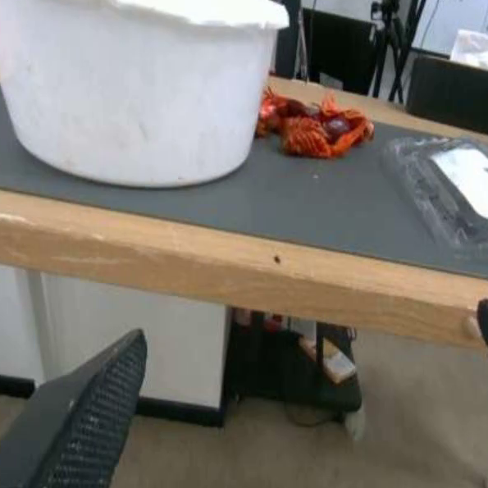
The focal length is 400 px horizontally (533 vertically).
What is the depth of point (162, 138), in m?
0.255
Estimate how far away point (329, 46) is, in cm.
257.4
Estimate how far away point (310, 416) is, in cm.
125.3
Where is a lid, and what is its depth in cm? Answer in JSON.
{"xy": [266, 20], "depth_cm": 25.5}
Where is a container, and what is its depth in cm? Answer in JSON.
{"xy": [133, 89], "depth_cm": 23.4}
